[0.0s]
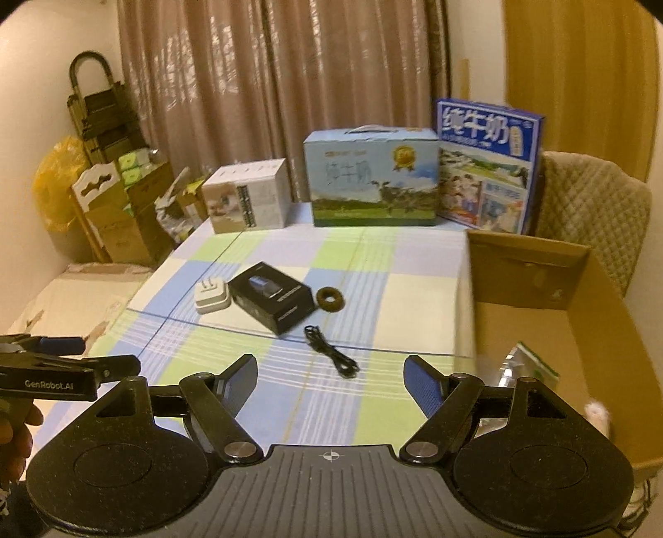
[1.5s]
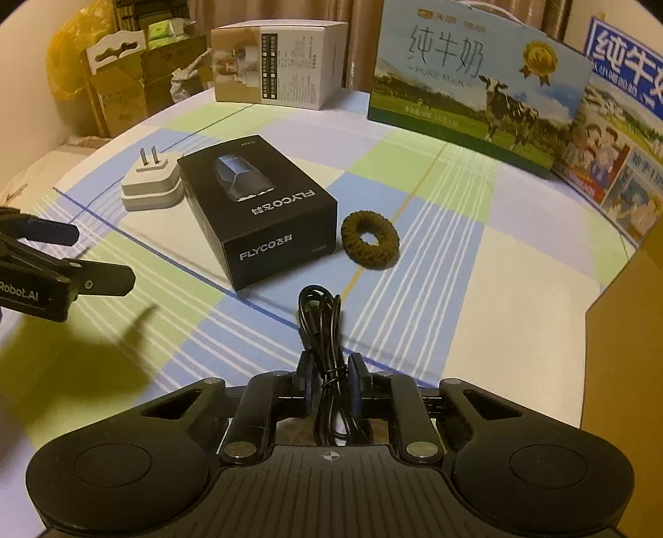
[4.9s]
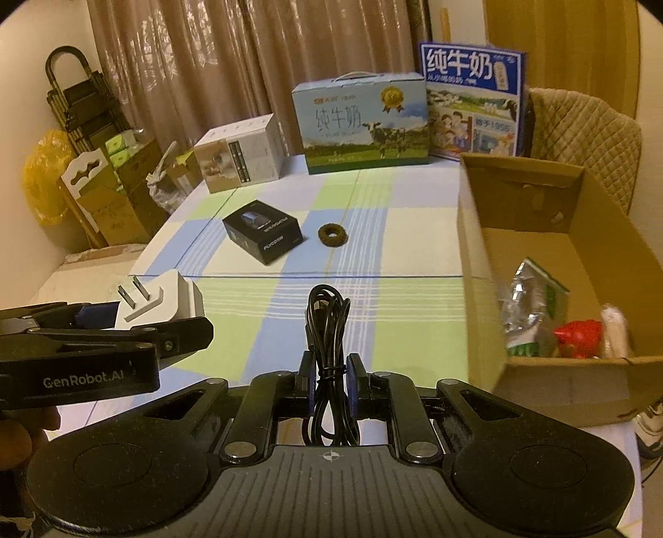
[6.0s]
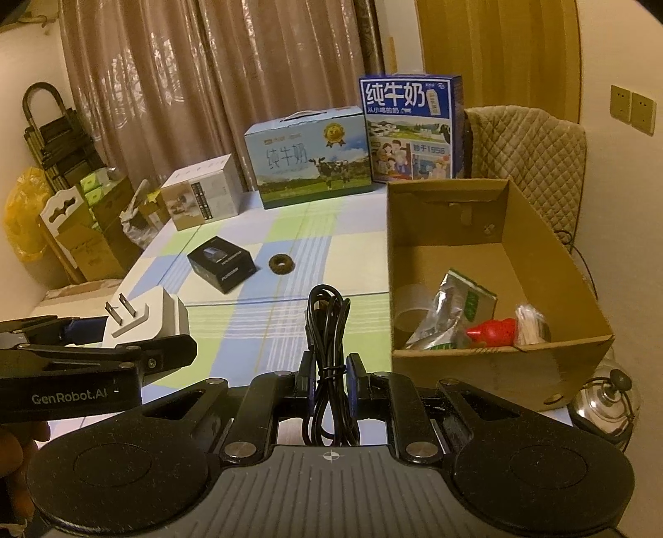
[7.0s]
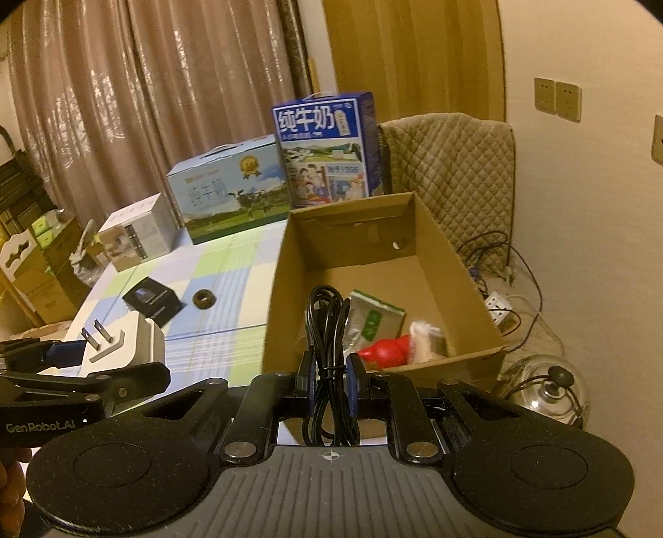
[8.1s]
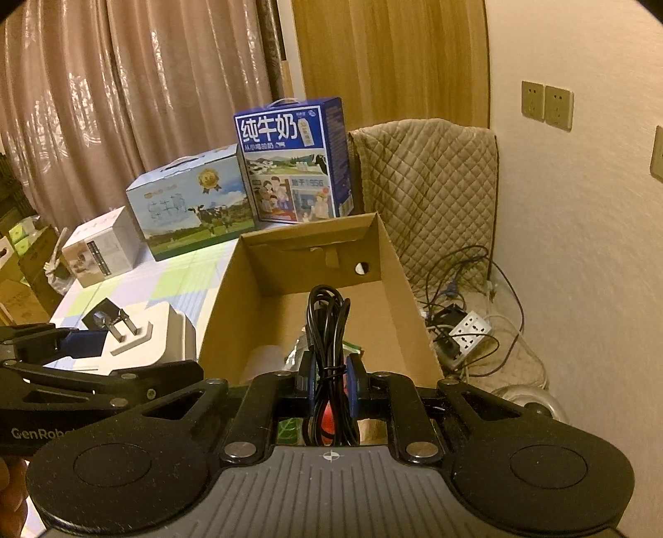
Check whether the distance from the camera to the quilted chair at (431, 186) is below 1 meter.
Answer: yes
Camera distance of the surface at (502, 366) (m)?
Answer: 0.693
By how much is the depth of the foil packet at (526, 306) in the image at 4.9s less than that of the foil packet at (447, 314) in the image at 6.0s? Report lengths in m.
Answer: 0.070
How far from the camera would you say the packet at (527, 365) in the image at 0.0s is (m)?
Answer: 0.315
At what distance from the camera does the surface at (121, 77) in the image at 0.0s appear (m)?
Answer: 1.315
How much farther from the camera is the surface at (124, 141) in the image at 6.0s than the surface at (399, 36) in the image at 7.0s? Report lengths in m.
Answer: 0.869
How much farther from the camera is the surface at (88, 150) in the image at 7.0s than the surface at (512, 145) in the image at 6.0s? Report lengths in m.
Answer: 0.603
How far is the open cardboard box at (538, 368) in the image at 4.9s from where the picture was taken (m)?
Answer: 0.158
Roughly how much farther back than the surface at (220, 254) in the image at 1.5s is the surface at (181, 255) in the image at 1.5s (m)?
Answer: 0.031
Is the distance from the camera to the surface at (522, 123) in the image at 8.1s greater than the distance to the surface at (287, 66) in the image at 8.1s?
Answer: no
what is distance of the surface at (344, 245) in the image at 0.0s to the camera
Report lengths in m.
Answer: 0.630
